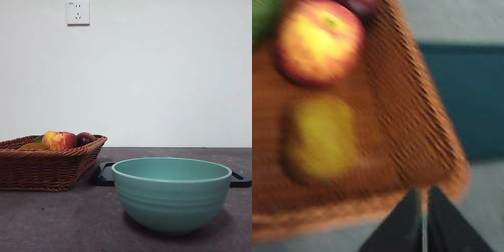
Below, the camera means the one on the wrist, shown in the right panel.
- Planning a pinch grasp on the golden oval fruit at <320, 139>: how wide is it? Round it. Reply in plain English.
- Roughly 5 centimeters.
